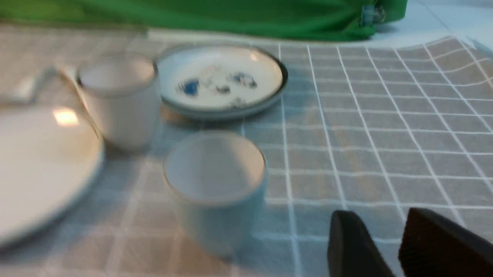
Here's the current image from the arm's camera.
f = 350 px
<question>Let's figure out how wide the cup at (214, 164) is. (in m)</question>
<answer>The cup at (214, 164) is approximately 0.067m in width.</answer>
